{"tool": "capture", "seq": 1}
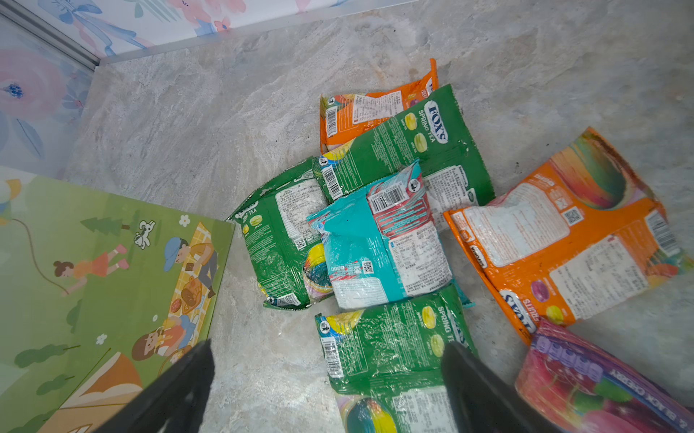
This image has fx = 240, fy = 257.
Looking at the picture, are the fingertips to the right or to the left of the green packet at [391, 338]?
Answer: left
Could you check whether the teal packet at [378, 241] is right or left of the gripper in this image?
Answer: right
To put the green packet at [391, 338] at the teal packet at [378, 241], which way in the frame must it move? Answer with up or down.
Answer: up
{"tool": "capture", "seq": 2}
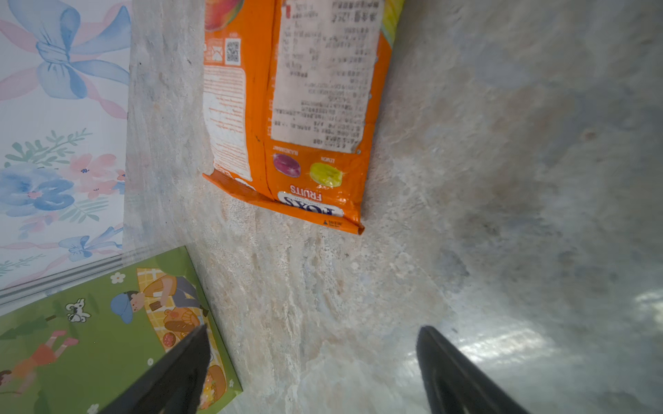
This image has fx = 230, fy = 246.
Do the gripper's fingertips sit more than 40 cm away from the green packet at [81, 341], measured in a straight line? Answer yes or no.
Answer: no
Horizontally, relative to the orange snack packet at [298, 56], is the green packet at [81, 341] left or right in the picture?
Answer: left
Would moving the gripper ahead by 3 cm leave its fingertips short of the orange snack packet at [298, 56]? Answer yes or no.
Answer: yes
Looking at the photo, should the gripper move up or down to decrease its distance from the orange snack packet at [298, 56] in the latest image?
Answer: up
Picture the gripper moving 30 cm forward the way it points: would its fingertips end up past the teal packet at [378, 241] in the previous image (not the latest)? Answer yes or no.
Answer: yes
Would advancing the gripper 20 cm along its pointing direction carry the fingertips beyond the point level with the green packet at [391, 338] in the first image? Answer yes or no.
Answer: yes
